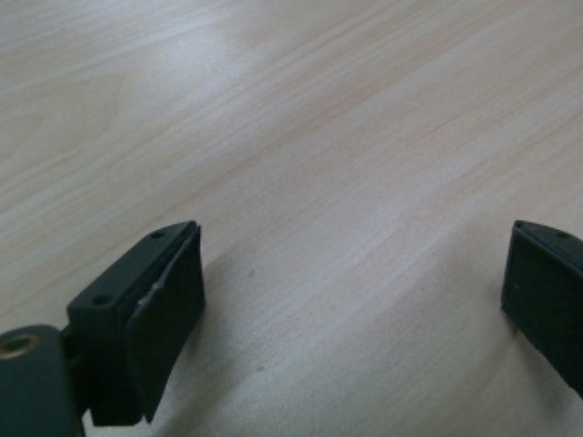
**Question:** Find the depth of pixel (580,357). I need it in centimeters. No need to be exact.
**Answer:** From the viewpoint of this photo, pixel (580,357) is 7cm away.

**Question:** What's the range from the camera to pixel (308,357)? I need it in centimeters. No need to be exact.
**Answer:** The distance between the lens and pixel (308,357) is 10cm.

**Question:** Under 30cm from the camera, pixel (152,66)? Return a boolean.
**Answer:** True

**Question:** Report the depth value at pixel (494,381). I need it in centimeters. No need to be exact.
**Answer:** In camera coordinates, pixel (494,381) has a depth of 9cm.

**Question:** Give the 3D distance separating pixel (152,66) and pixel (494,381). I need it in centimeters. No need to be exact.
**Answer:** Pixel (494,381) lies at a distance from pixel (152,66) of about 15cm.

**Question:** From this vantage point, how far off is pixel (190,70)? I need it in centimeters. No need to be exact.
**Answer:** Pixel (190,70) has a depth from the camera of 15cm.

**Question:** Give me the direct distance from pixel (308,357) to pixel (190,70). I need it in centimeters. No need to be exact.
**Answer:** From pixel (308,357) to pixel (190,70) it is 11cm.

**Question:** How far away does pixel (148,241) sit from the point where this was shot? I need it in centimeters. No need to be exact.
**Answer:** Pixel (148,241) lies at roughly 8cm from the camera.

